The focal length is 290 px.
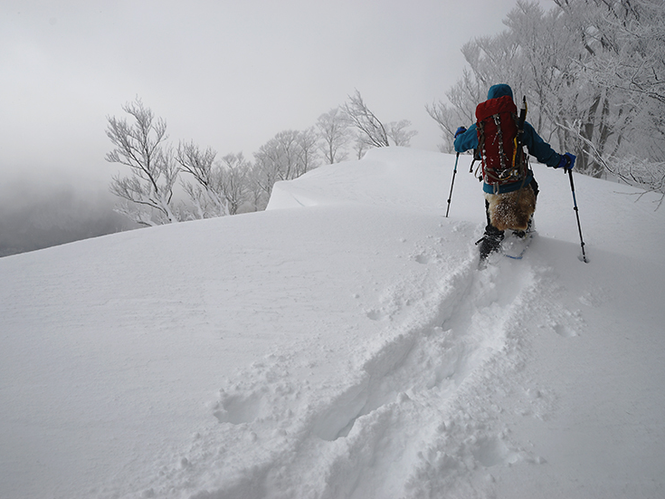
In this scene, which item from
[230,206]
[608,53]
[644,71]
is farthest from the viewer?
[230,206]

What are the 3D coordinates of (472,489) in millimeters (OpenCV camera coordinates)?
(641, 1101, 1331)

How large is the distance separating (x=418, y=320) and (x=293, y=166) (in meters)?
21.5

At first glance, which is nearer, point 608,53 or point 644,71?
point 644,71

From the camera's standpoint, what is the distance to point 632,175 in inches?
129

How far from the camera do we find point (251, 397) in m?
1.62

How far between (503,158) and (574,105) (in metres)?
12.0

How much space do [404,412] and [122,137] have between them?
15670 millimetres

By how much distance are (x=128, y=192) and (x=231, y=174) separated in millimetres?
7550

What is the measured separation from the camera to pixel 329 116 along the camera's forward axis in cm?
2328

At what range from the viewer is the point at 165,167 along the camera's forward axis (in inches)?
547

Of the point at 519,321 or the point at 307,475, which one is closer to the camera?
the point at 307,475

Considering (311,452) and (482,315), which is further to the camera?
(482,315)

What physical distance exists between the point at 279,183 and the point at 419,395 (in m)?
7.67

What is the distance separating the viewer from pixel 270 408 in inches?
61.8

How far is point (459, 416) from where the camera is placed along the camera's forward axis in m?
1.61

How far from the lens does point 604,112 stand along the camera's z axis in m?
11.0

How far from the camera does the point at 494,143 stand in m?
2.71

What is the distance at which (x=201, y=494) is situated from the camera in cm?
117

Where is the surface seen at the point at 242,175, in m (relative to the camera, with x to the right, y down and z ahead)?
(-6.52, -5.37, 20.51)

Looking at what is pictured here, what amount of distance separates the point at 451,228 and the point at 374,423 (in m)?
2.64

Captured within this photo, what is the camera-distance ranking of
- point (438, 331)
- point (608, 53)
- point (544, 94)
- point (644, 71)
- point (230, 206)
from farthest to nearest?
point (230, 206)
point (544, 94)
point (608, 53)
point (644, 71)
point (438, 331)

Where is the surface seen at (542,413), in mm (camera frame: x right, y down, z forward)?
(1185, 926, 1648)
